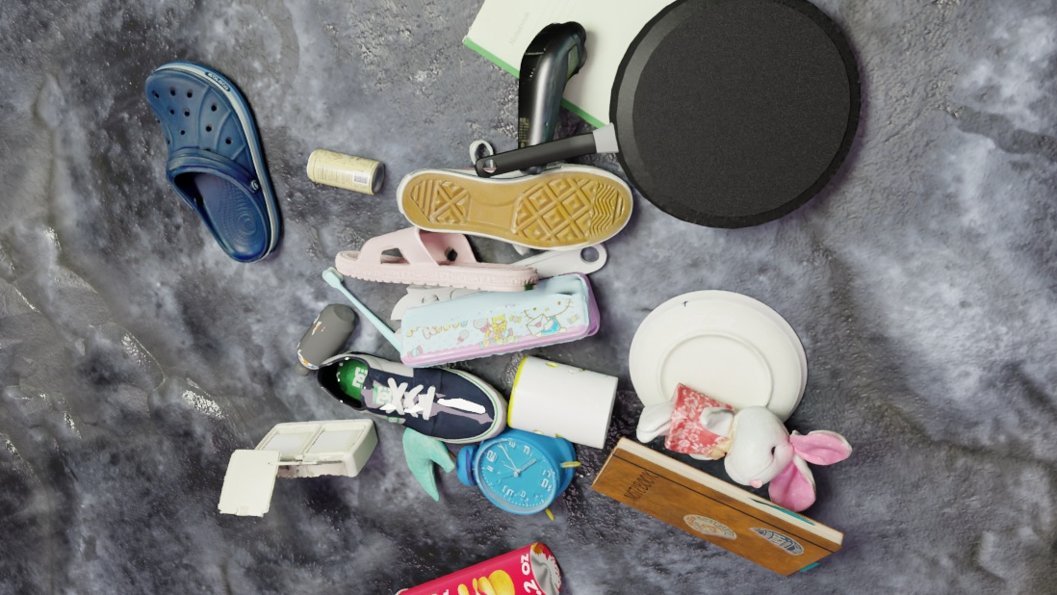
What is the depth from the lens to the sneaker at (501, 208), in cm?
92.0
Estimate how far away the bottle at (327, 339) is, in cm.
108.2
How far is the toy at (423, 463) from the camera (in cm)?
108.0
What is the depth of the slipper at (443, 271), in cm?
95.6
